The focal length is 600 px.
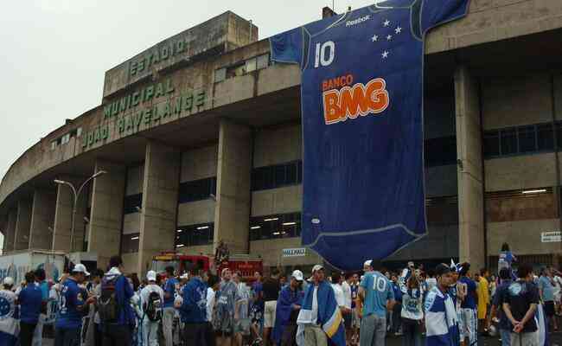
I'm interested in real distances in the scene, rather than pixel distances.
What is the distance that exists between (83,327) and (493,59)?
24.4 metres

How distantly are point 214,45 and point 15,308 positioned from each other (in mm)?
40576

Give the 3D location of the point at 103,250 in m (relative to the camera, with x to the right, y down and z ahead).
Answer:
(-14.63, 6.37, 49.47)

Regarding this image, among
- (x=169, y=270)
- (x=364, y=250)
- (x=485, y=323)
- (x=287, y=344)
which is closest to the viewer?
(x=287, y=344)

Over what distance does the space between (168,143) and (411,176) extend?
22.3 metres

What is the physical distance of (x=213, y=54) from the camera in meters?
51.0

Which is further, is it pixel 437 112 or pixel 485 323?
pixel 437 112

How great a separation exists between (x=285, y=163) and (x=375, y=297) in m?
28.1

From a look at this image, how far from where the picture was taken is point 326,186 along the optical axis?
32.5 meters

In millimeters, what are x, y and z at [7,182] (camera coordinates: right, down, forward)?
(-31380, 1140, 68875)

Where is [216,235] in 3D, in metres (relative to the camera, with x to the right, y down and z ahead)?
(-4.08, 3.97, 38.06)

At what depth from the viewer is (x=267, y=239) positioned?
40.0 meters

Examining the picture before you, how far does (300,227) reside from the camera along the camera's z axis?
126 ft

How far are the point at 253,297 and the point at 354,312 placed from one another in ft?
10.5

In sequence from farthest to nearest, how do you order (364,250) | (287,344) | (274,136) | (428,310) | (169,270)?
(274,136) → (364,250) → (169,270) → (287,344) → (428,310)

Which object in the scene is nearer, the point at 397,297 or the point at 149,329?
the point at 149,329

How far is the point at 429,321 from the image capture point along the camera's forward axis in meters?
8.91

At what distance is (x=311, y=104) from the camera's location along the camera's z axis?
33406 mm

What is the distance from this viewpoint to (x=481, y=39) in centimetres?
2869

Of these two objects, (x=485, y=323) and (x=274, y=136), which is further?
(x=274, y=136)

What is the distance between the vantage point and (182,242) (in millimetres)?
45625

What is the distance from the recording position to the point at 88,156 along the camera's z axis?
49844mm

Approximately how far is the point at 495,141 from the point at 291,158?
43.7 feet
